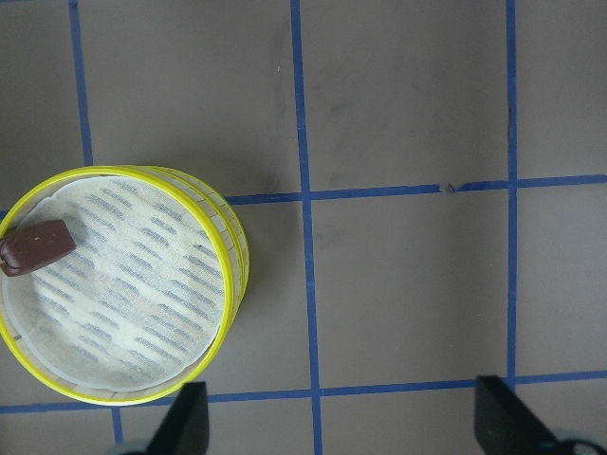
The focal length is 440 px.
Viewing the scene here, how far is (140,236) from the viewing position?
422 mm

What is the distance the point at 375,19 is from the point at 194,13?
0.198 metres

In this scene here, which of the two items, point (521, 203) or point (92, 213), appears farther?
point (521, 203)

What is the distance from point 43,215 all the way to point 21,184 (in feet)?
0.433

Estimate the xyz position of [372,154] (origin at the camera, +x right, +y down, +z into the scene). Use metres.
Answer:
(0.072, -0.079, 0.500)

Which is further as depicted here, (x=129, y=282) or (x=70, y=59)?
(x=70, y=59)

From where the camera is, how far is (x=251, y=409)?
0.538 metres

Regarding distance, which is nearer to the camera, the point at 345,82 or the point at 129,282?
the point at 129,282

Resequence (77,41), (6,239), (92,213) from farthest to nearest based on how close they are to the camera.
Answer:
(77,41) > (92,213) > (6,239)

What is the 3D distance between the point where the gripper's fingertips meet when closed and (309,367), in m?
0.388

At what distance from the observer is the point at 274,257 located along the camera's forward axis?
0.514 metres

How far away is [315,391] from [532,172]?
0.365 m

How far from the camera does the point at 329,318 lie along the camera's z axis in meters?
0.524

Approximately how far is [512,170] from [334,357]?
0.995ft

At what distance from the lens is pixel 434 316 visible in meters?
0.524

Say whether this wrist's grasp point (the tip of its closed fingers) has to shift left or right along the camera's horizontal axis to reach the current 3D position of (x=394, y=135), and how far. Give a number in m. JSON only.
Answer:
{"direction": "right", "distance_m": 0.085}

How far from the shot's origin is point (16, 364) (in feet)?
1.733

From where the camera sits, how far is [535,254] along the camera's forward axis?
1.687 ft

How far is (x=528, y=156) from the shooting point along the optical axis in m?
0.500

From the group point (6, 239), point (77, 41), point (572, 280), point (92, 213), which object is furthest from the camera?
point (572, 280)

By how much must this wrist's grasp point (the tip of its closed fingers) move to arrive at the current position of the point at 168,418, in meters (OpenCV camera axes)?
(-0.049, -0.007, -0.040)

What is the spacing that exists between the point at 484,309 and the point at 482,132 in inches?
8.21

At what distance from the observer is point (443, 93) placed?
0.492m

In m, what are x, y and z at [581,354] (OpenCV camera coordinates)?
(0.332, 0.159, 0.530)

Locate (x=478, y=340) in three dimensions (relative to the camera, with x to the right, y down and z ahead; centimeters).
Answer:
(20.4, 14.0, 52.8)

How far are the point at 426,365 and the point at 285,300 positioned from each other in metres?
0.189

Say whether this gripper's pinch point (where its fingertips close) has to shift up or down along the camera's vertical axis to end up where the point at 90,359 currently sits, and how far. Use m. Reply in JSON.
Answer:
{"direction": "down", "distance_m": 0.075}
